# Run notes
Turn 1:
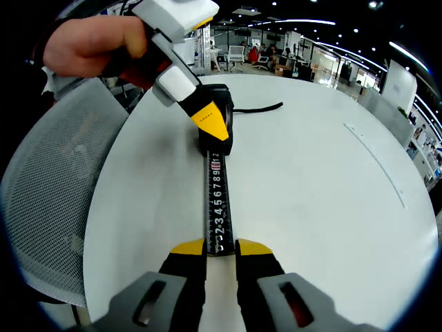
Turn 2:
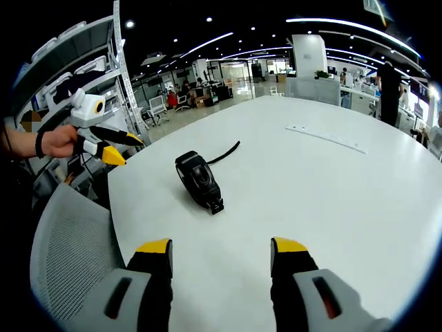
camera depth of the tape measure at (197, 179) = 23 cm.
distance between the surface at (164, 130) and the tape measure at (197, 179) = 351 cm.
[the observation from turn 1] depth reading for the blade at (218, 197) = 15 cm.
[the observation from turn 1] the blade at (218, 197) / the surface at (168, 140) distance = 14 cm.
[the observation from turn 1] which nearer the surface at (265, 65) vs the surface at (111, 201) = The surface at (111, 201).
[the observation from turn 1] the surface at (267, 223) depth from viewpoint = 14 cm.
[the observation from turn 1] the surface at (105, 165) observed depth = 19 cm.
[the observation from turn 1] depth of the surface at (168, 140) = 23 cm.
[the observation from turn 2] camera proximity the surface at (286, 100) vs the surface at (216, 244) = The surface at (216, 244).
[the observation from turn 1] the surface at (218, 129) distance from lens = 16 cm.
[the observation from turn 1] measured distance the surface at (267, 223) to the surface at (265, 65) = 531 cm.
